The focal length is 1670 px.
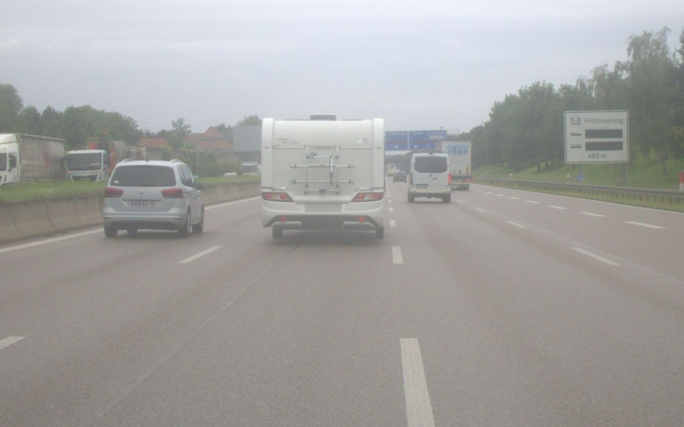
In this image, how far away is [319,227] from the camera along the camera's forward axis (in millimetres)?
34924

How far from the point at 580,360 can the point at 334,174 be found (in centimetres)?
1901

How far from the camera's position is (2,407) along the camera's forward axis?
10536 millimetres

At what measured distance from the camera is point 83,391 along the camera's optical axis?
447 inches

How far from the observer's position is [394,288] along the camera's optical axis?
20992 mm

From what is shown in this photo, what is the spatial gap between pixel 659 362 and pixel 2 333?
594 cm

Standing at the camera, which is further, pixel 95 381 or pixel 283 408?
pixel 95 381

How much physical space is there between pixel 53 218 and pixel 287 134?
7.83 meters

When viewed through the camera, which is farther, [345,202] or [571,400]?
[345,202]

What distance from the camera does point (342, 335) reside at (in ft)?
49.4

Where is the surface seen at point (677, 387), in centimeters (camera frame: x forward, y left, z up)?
(1150, -232, -120)

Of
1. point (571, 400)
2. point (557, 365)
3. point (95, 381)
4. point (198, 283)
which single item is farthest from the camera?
point (198, 283)

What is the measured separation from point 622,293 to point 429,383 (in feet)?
29.4

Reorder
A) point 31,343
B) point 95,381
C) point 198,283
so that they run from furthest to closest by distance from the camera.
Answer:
point 198,283 → point 31,343 → point 95,381

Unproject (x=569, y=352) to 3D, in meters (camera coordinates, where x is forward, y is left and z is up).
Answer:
(13.79, -1.89, -1.15)

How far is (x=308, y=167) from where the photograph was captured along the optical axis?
3188 cm

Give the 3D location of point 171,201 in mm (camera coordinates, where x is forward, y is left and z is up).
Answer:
(34512, 3512, 250)

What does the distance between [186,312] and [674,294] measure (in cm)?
631

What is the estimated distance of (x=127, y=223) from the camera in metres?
34.6

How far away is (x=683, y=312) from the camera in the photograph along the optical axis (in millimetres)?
17854

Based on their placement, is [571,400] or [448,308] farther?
[448,308]

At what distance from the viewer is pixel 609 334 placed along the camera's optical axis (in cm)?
1526

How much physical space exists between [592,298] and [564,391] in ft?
27.1
